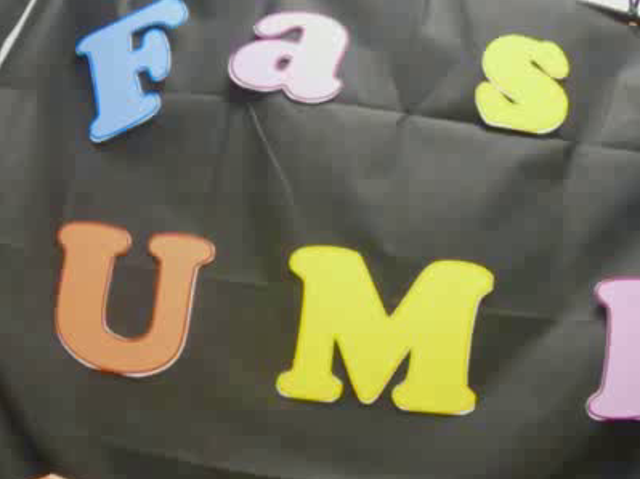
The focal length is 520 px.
I need the actual distance from the surface at 36,55 to the surface at 97,76, not the on-screen one. Tell me briefly.
=> I get 24.0 centimeters.
In terms of distance from the camera, does the surface at 36,55 exceed the surface at 377,388? True or false?
=> true
is the surface at 621,10 more distant from the lens than the surface at 459,406
True or false?
=> true
how far between the surface at 449,79 and the surface at 377,388
Tell me briefly.
=> Roughly 66.9 centimeters in a straight line.
what depth is the surface at 449,79 at
Tell me briefly.
=> The surface at 449,79 sits about 93.4 centimeters away.
What is the distance between the camera and the surface at 146,231? Tell me briefly.
=> Approximately 94.3 centimeters.
